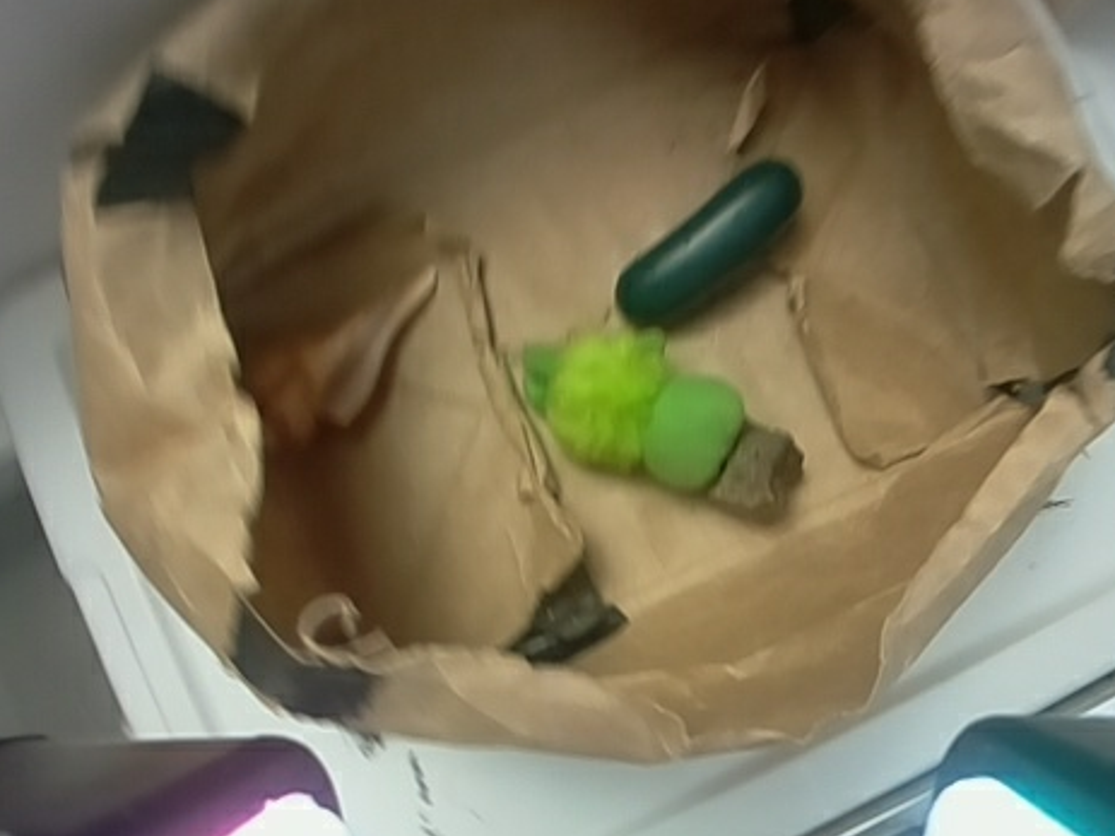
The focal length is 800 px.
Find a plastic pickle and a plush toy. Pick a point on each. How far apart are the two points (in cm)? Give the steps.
Plastic pickle: pixel (711, 244), depth ≈ 25.3 cm
Plush toy: pixel (651, 427), depth ≈ 24.3 cm
Difference in the image plane ≈ 6.3 cm
Depth difference = 25.3 - 24.3 = 1.0 cm
Total distance = √(difference in the image plane² + depth difference²) = √(6.3² + 1.0²) = 6.4 cm
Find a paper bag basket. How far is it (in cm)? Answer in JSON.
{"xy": [605, 695], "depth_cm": 14.6}
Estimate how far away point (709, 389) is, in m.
0.243
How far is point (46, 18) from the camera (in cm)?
19.4
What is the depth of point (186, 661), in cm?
27.0
